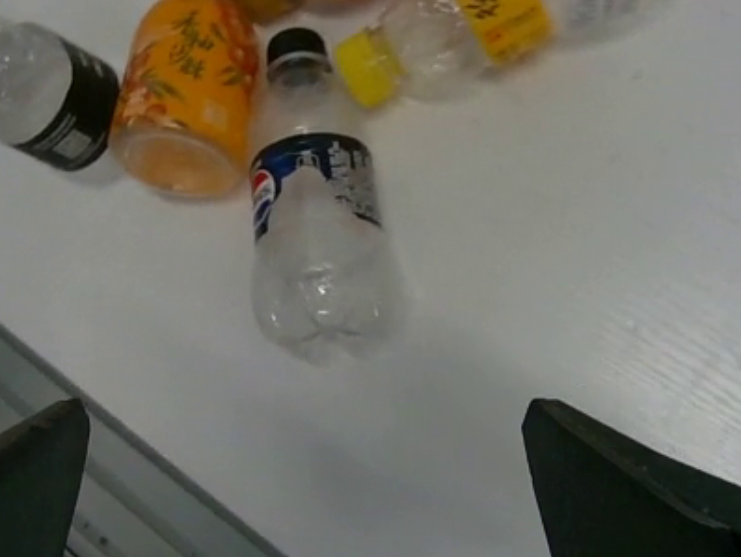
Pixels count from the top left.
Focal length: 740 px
1. Would the orange bottle at (181,122) slide through a gap that the yellow cap at (371,73) only barely fits through?
no
2. If you flipped this picture across its vertical axis, on which side of the yellow cap at (371,73) would the orange bottle at (181,122) be: left or right?
right
3. Suppose the right side of the image were blacked out. Would the orange bottle at (181,122) be hidden?
no
4. Would the orange bottle at (181,122) fit inside a box that only just holds the yellow cap at (371,73)?
no
